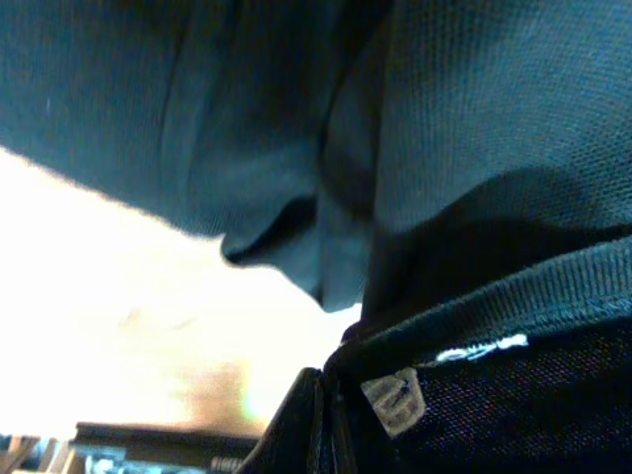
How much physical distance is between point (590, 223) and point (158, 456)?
0.373m

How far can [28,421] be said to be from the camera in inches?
15.51

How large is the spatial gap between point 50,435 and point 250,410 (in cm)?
25.3

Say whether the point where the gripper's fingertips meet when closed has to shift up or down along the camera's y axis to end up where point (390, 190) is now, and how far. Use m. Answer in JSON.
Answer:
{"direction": "up", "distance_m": 0.044}

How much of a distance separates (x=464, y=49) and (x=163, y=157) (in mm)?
66

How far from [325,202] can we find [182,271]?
93mm

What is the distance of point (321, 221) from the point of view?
0.118 metres

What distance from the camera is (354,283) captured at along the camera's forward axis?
128mm

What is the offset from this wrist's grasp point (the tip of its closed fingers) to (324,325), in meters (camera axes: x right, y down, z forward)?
(0.002, 0.008, 0.109)

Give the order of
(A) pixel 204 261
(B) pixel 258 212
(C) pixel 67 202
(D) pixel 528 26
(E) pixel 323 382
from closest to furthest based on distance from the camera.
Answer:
(D) pixel 528 26 → (E) pixel 323 382 → (B) pixel 258 212 → (C) pixel 67 202 → (A) pixel 204 261

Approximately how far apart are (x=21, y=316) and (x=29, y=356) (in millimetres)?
58

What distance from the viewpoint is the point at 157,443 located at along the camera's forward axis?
1.163 feet

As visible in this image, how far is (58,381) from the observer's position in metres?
0.300

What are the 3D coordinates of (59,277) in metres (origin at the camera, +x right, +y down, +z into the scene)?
(-0.114, 0.018, 0.192)

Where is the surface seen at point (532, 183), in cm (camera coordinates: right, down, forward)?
(4.5, -1.1, 8.8)

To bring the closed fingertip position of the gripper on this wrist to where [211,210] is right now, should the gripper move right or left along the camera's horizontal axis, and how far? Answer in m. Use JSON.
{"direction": "left", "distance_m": 0.029}

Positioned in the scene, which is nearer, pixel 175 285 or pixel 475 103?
pixel 475 103

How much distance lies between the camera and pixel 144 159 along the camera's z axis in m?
0.098

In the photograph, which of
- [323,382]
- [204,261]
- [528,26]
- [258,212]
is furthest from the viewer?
[204,261]

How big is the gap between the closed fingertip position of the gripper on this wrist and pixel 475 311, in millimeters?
39

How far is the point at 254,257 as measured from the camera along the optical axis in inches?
5.29

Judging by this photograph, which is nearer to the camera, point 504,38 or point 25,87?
point 504,38

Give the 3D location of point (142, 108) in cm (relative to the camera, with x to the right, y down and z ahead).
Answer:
(-3.6, -2.7, 9.0)

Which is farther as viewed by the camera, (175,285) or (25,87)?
(175,285)

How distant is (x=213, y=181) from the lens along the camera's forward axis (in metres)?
0.102

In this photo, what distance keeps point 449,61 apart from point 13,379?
359mm

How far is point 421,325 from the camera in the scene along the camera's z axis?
0.098 meters
